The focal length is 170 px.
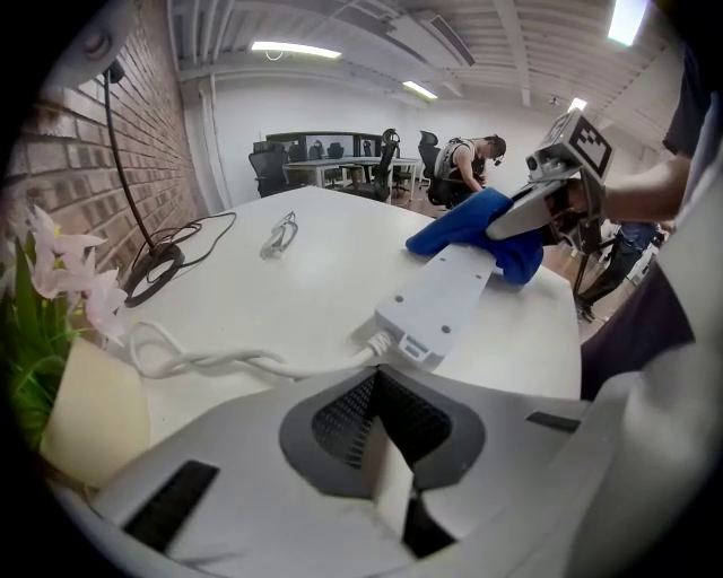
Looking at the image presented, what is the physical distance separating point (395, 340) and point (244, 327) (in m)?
0.133

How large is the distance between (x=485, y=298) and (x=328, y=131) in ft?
14.964

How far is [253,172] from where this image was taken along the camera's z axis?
2.434 metres

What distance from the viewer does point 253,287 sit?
0.167 m

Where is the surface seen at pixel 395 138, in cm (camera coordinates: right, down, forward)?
(21.9, -159.5, 155.8)

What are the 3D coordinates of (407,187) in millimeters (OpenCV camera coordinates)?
(687, -2075, 3473)

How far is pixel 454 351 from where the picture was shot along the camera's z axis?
0.121 metres

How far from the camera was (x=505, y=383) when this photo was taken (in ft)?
0.323

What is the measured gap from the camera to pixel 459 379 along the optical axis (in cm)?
10.4

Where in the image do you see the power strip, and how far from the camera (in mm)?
(443, 296), 132 mm

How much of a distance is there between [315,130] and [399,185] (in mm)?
2227

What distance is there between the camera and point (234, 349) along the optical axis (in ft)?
0.367

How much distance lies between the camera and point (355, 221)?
1.000 ft

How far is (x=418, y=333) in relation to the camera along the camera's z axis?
4.45 inches

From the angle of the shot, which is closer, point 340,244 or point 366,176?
point 340,244

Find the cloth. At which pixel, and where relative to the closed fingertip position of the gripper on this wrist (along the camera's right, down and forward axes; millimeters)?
(471, 227), offset (98, -113, 60)

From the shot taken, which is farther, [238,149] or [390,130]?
[238,149]

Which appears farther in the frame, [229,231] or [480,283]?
[229,231]

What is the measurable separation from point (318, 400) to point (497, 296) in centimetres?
19.5
